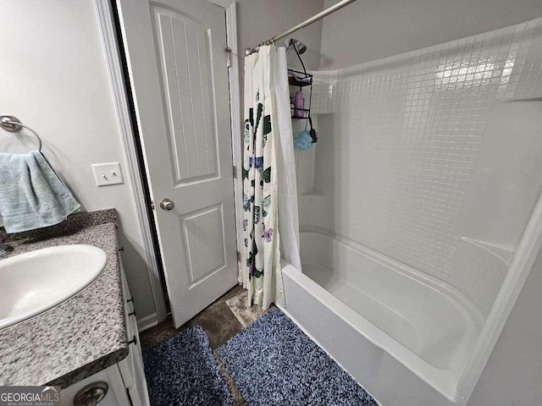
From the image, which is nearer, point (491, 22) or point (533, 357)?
point (533, 357)

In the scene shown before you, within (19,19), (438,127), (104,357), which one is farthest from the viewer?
(438,127)

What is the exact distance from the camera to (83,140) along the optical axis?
38.0 inches

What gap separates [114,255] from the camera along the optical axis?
0.81 m

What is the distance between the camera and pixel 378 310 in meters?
1.48

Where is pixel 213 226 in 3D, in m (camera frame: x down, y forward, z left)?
(0.16, 1.45, 0.40)

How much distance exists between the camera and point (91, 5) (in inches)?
34.4

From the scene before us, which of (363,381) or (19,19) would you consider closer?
(19,19)

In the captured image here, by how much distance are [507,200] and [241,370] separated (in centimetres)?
166

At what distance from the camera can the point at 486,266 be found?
3.62ft

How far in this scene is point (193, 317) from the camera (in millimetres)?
1492

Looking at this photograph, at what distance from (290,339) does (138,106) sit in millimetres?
1566

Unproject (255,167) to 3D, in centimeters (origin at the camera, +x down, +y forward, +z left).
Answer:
(-23, 132, 10)

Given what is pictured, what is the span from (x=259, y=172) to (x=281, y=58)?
637 millimetres

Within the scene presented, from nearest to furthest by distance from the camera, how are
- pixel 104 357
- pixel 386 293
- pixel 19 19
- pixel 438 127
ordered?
1. pixel 104 357
2. pixel 19 19
3. pixel 438 127
4. pixel 386 293

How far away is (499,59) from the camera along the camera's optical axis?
979mm

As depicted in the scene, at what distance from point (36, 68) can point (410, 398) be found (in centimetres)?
203

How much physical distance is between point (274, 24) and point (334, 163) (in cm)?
110

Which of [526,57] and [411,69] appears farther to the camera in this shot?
[411,69]

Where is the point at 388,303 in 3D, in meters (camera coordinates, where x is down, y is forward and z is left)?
(0.72, 1.49, -0.84)

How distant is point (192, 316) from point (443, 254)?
1707 mm

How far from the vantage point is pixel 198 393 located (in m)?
1.05

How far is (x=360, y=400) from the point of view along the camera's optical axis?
40.7 inches
